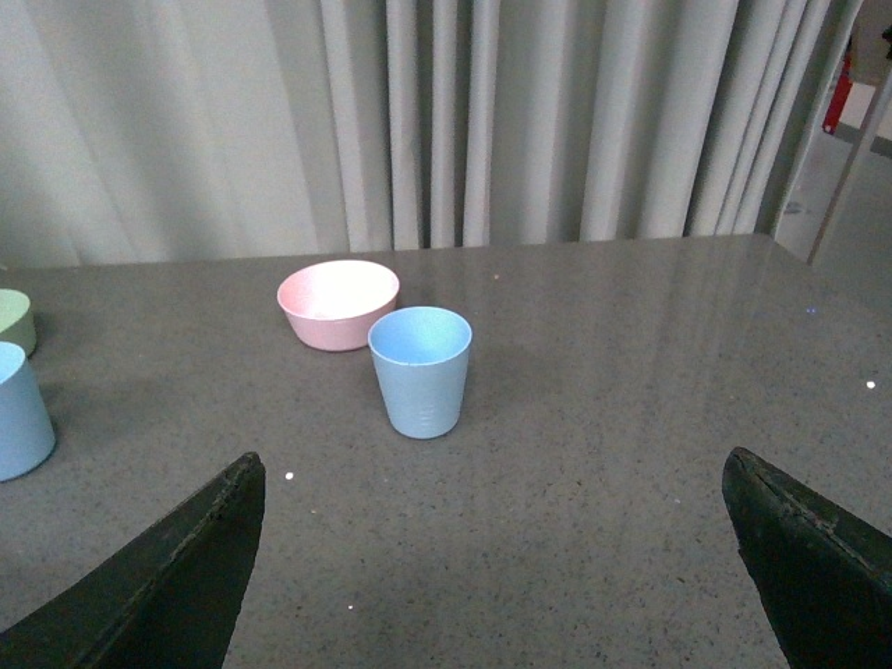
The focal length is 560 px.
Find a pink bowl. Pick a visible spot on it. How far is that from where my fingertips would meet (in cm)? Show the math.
Where the fingertips would meet: pixel (490, 465), depth ≈ 10.0 cm
Pink bowl: pixel (332, 300), depth ≈ 59.5 cm
Forward = object depth − fingertip depth = 59.5 − 10.0 = 49.5 cm
Right of the fingertips ≈ -13.0 cm
Down from the fingertips ≈ -6.6 cm
Distance = √(forward² + right² + down²) = √(49.5² + (-13.0)² + (-6.6)²) = 51.6 cm
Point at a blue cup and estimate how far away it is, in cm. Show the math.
Pixel: (420, 344)
Opposite edges: (420, 307), (420, 438)
Size in the image = 438 − 307 = 131 px
Actual size ≈ 10.3 cm
Depth = focal length × actual size ÷ size in the image = 560 × 10.3 ÷ 131 = 44.0 cm
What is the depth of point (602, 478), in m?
0.40
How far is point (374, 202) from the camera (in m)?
0.69
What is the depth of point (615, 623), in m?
0.31
